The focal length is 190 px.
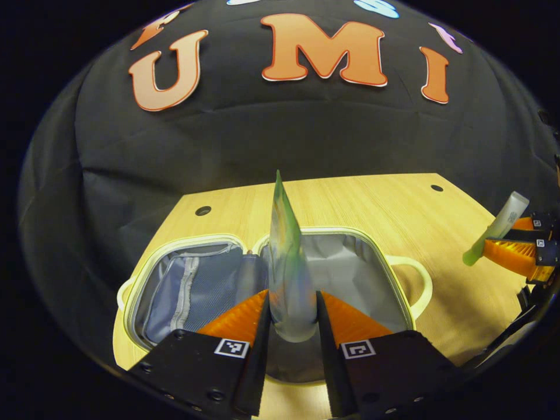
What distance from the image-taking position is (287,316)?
0.323 ft

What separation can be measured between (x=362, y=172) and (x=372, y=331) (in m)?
0.654

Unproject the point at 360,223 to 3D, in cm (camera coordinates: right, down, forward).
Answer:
(20.7, 4.1, 44.6)

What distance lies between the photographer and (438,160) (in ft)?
1.806

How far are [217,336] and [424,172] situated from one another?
2.909 ft

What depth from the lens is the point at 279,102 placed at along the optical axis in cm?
44.5

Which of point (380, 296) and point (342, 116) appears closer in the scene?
point (380, 296)

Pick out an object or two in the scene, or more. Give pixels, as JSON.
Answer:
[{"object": "green-and-white tube", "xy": [287, 262]}, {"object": "pale yellow suitcase", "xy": [396, 273]}]

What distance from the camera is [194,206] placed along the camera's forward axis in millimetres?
605

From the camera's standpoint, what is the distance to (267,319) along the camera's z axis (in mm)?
98

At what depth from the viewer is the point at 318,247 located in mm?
364

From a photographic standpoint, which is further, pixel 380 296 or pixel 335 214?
pixel 335 214

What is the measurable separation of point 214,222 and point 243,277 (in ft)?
0.943

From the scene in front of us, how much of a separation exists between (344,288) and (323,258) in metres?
0.088

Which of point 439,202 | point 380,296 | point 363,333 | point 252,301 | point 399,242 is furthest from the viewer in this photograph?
point 439,202

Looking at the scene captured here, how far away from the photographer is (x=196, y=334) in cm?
6.4

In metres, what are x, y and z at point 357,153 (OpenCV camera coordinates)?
(0.262, -0.224, 0.567)

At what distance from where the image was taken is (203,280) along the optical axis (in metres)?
0.291
